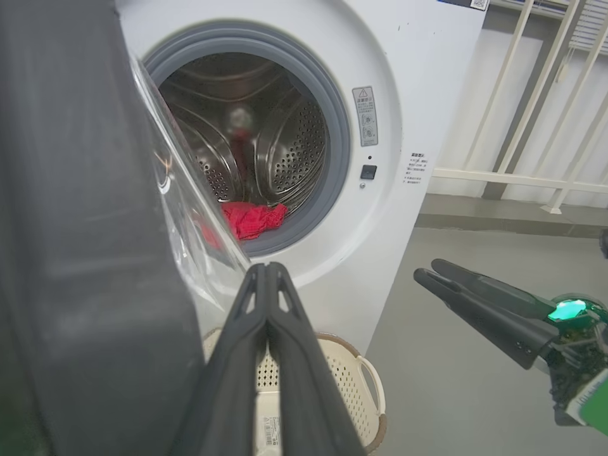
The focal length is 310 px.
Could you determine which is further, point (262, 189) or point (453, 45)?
point (262, 189)

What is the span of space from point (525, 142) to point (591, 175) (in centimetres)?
38.2

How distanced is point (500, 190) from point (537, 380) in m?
1.110

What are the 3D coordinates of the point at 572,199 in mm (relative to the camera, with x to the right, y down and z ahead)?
(1324, -141, 1627)

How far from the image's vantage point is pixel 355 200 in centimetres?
51.5

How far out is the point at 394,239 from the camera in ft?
1.772

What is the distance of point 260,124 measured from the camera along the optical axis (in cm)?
77.1

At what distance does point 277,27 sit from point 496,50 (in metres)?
1.430

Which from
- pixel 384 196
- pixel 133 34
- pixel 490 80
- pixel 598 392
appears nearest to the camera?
pixel 598 392

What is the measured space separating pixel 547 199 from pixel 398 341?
1322 millimetres

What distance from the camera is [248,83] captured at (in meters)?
0.719

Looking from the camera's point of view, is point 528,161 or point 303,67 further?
point 528,161

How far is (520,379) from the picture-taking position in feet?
2.555

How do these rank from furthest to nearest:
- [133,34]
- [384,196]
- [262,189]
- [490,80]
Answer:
[490,80] > [262,189] > [384,196] > [133,34]

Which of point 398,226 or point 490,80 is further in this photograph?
point 490,80

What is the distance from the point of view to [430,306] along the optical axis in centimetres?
98.6

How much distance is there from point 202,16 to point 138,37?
0.275 feet

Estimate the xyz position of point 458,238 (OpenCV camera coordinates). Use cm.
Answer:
(68.4, 5.1, 144.4)

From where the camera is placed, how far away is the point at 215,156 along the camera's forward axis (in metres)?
0.804

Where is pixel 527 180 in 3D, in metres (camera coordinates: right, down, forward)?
(1.022, -0.217, 1.510)

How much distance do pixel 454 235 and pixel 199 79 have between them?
1239 millimetres

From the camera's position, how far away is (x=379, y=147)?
0.477 m

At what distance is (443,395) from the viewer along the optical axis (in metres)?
0.705
